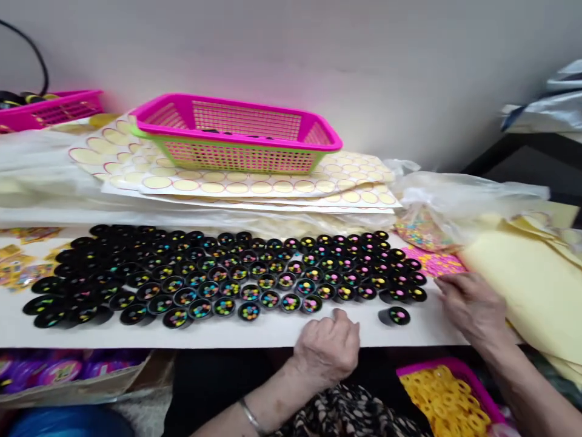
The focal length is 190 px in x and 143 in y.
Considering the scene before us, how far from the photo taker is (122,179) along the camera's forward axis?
30.4 centimetres

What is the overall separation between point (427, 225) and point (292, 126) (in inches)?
17.85

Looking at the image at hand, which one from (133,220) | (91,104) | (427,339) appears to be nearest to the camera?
(427,339)

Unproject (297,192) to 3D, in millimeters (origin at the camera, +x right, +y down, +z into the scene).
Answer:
(12, -67, 379)

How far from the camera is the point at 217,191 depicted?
1.127 feet

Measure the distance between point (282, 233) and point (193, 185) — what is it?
0.664 ft

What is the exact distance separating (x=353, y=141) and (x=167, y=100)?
533 mm

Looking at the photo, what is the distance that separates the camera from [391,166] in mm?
533

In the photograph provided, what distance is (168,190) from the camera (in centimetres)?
31.3

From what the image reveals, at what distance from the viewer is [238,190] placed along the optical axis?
0.358 metres

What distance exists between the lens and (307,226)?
1.344 ft

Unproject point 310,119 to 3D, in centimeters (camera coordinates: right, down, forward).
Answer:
(4.5, -31.9, 46.4)

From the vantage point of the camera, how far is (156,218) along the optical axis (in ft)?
1.121

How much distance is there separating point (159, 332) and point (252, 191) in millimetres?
315

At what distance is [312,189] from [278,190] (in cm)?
6.8

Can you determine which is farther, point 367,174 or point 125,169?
point 367,174

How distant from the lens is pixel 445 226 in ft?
1.309

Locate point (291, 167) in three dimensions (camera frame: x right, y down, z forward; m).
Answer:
(0.000, -0.136, 0.382)

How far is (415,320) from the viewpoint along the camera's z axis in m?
0.329

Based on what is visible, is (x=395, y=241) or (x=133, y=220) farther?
(x=395, y=241)

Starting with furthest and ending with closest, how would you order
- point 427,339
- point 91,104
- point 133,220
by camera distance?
1. point 91,104
2. point 133,220
3. point 427,339

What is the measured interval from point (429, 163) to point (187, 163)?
0.671 meters
